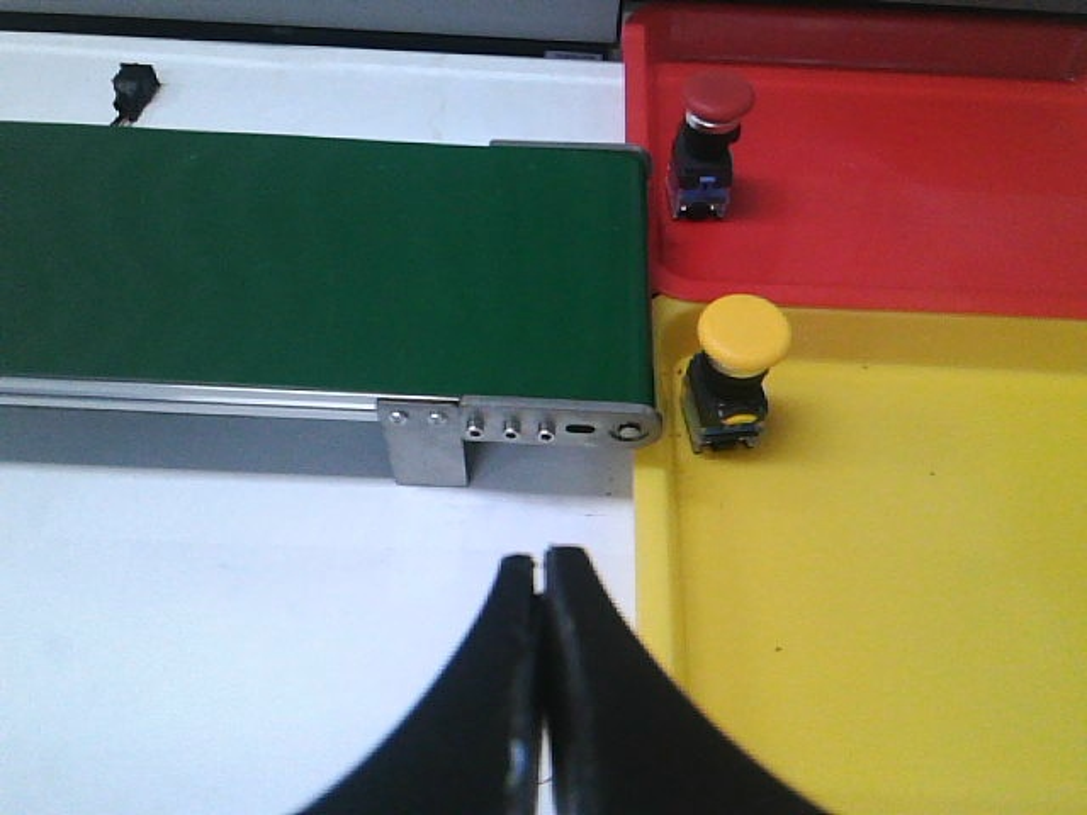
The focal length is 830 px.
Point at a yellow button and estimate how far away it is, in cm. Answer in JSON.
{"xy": [744, 335], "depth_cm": 33.5}
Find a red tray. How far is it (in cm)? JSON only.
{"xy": [911, 151], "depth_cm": 50.9}
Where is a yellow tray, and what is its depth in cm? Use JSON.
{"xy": [861, 584], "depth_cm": 35.5}
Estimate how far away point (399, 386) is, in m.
0.329
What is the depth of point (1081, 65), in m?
0.536
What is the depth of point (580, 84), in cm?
55.1
